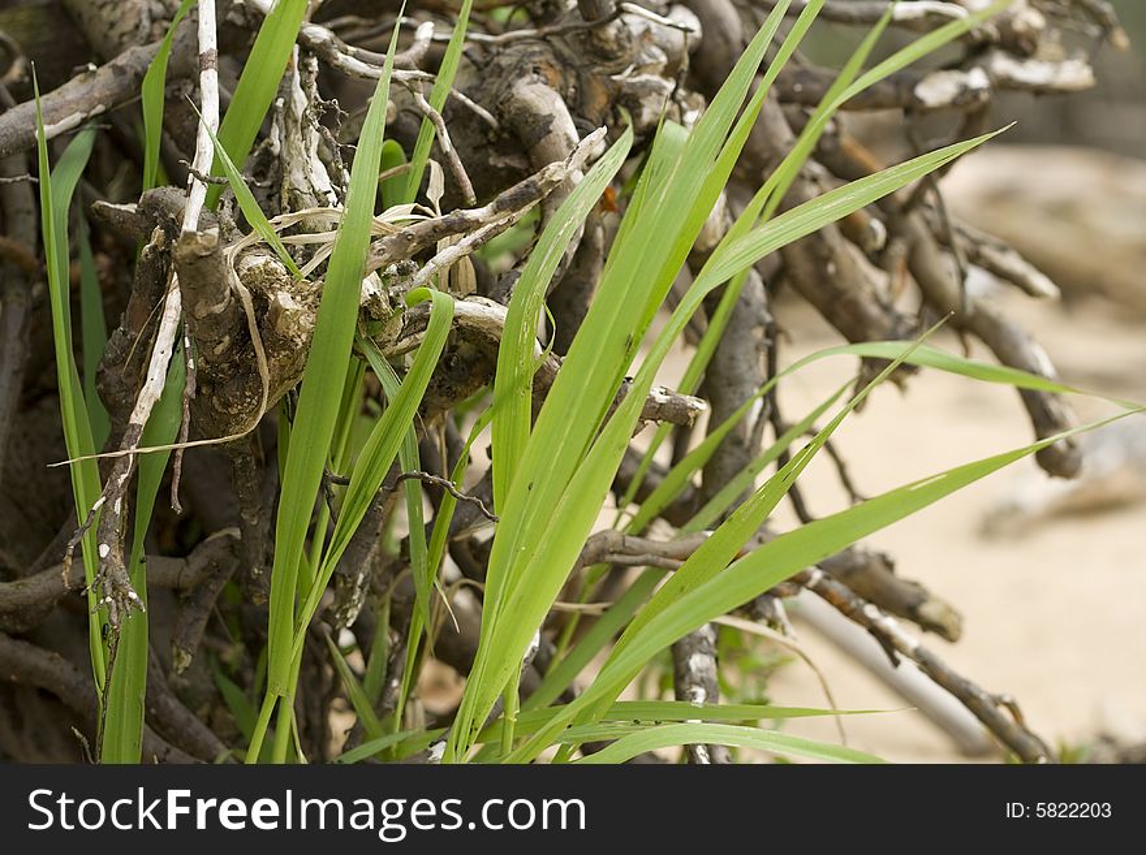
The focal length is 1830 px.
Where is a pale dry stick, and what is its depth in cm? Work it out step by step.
Pixel: (446, 145)
Edge pixels: (414, 83), (474, 204)
Span in the image = √((474 − 414)² + (204 − 83)²) = 135 px
Real span ≈ 7.0 cm
Distance from the camera = focal length × real span / span in the image = 1830 × 7.0 / 135 = 94.9 cm
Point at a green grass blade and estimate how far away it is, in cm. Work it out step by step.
Pixel: (595, 388)
Edge pixels: (444, 758), (778, 8)
Span in the image = √((778 − 444)² + (758 − 8)²) = 821 px
Real span ≈ 37.8 cm
Distance from the camera = focal length × real span / span in the image = 1830 × 37.8 / 821 = 84.3 cm
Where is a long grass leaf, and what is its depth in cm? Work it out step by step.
Pixel: (321, 388)
Edge pixels: (258, 752), (393, 39)
Span in the image = √((393 − 258)² + (752 − 39)²) = 726 px
Real span ≈ 34.1 cm
Distance from the camera = focal length × real span / span in the image = 1830 × 34.1 / 726 = 86.0 cm
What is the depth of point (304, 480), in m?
0.872
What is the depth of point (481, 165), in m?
1.114
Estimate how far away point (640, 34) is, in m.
1.130
